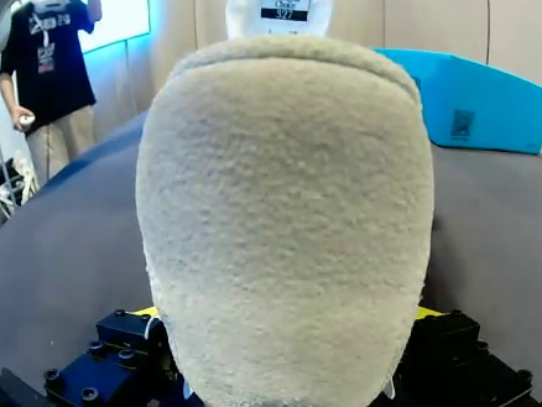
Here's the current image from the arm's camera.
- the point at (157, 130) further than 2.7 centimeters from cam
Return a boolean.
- true
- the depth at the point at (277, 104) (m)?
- 0.044 meters
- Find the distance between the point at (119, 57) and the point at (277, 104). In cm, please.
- 221.9 centimeters
